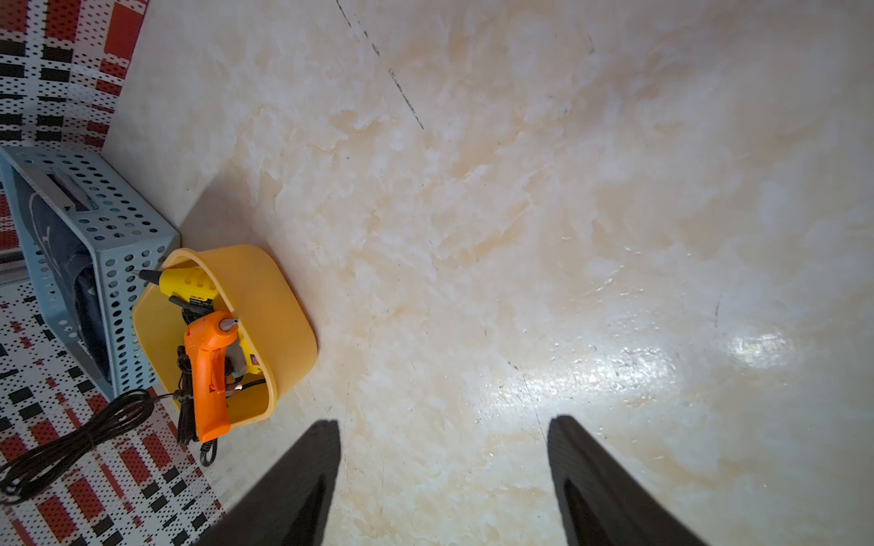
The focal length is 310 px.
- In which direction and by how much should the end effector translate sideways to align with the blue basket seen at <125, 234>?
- 358 mm left.
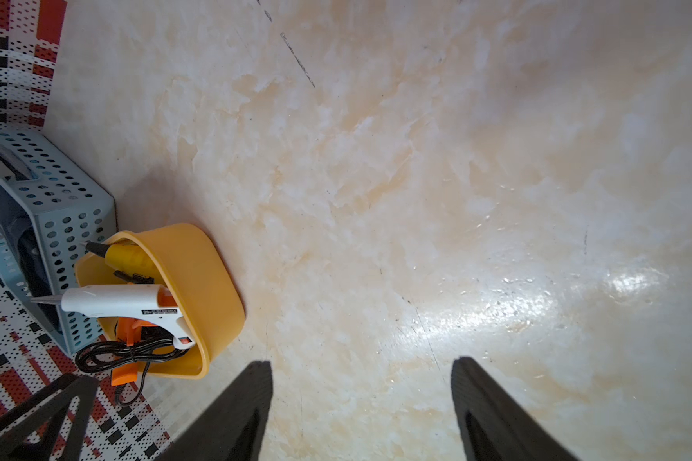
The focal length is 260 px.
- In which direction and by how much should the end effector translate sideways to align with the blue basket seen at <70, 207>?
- 364 mm left.
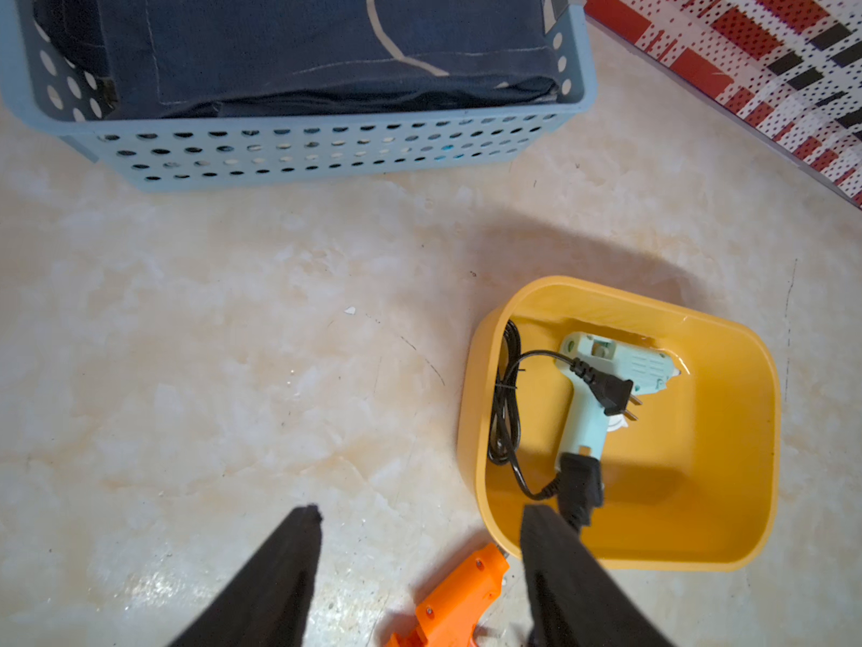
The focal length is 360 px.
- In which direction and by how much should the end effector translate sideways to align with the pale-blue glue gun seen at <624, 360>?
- 160 mm right.
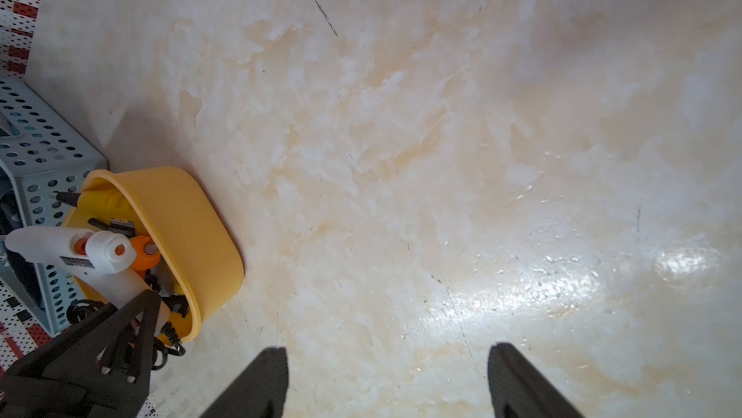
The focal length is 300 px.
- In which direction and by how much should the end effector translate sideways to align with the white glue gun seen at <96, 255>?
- 243 mm left.
